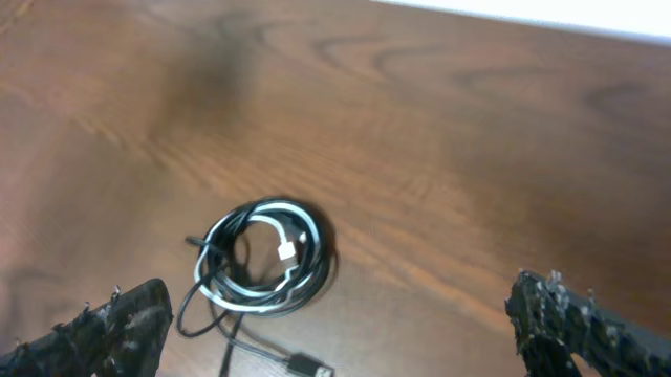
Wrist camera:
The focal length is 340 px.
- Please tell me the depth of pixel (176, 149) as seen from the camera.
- 18.2 inches.
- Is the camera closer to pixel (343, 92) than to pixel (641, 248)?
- No.
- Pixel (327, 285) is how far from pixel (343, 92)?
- 9.3 inches.
